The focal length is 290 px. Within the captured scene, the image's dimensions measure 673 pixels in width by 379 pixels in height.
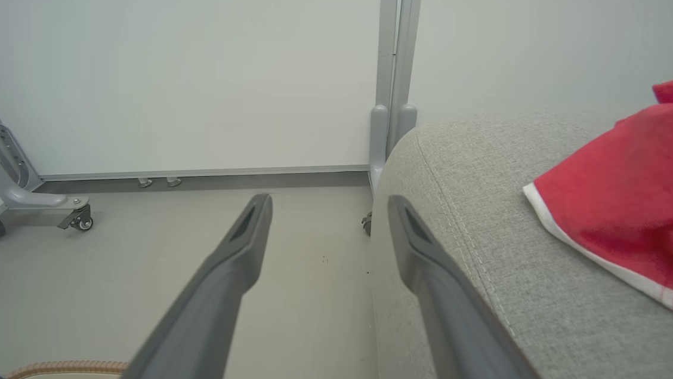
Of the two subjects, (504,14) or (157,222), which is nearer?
(504,14)

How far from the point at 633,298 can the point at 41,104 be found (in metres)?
1.036

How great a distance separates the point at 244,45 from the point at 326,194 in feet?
1.348

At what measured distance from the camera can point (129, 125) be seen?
686 millimetres

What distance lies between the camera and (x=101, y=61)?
0.596 m

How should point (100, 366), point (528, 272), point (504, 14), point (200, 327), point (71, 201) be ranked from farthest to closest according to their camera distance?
point (71, 201) → point (504, 14) → point (100, 366) → point (528, 272) → point (200, 327)

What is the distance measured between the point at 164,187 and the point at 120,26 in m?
0.443

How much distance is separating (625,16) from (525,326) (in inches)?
30.33

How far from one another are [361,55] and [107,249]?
73.0cm

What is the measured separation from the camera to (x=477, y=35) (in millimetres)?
598

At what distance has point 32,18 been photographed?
0.536 m

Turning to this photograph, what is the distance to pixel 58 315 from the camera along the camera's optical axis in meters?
0.514

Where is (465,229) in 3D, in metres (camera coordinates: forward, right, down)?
(0.212, 0.091, 0.028)

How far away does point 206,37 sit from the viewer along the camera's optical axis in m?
0.583

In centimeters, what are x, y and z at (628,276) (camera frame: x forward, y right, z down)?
(14.6, 14.2, 4.2)

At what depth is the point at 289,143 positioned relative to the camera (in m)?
0.733

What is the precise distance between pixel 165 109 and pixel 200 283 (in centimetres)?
73.9

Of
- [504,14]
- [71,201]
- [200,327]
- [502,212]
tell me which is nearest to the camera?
[200,327]

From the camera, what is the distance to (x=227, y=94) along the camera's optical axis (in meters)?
0.654

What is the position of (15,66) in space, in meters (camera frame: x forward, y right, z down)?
(0.589, -0.743, -0.285)

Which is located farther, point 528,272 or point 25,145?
point 25,145

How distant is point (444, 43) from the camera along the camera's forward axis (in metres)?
0.606
